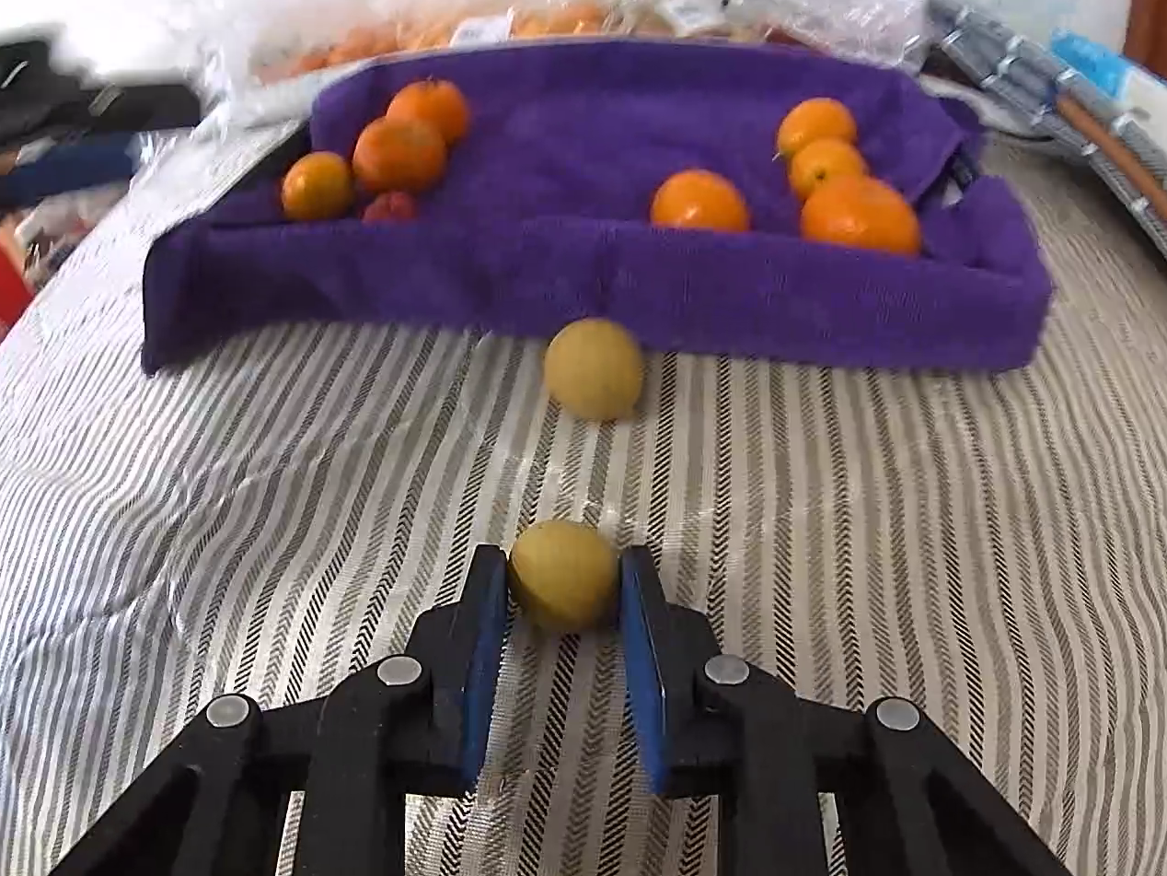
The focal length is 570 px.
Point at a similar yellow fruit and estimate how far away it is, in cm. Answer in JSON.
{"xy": [563, 566], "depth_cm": 11.2}
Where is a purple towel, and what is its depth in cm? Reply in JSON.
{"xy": [533, 234], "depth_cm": 15.4}
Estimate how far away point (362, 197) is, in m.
0.23
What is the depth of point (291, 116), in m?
0.36
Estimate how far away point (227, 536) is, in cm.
14.5
